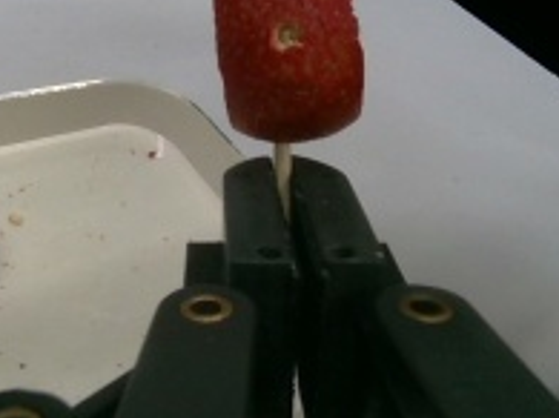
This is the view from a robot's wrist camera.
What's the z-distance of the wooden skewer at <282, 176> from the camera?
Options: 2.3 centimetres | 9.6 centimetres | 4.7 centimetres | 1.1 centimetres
9.6 centimetres
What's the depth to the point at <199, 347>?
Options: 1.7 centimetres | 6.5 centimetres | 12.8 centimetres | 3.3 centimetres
6.5 centimetres
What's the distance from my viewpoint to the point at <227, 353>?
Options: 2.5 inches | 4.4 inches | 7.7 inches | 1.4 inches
2.5 inches
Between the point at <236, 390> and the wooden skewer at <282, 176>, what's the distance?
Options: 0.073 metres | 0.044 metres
0.044 metres
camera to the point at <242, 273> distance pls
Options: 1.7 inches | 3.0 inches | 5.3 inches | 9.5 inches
3.0 inches
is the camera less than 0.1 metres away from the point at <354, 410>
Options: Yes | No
Yes
